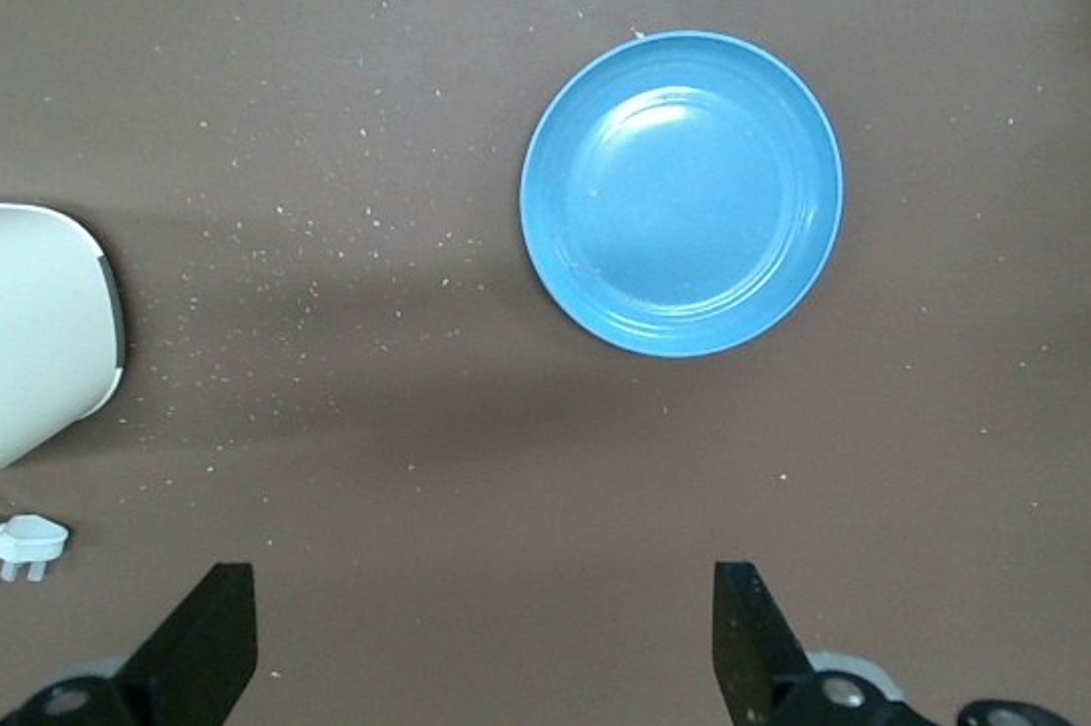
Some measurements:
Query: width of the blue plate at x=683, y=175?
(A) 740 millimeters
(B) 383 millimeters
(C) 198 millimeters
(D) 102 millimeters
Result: (C) 198 millimeters
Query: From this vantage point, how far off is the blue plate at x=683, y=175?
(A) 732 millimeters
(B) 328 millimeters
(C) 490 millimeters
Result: (C) 490 millimeters
